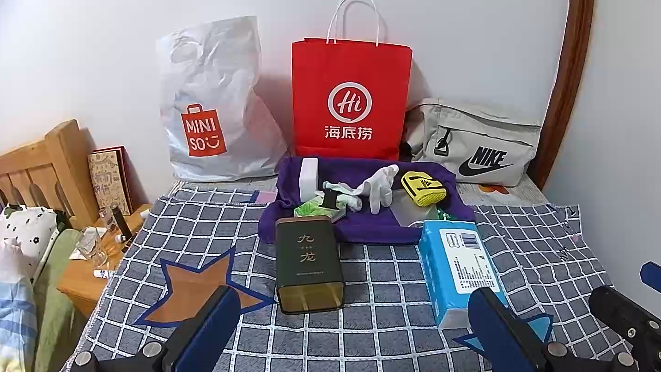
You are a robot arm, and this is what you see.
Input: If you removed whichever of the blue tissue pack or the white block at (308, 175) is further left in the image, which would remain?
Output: The blue tissue pack.
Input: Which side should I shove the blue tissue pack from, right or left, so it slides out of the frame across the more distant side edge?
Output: Right.
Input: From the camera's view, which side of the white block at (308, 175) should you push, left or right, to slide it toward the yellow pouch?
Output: Left.
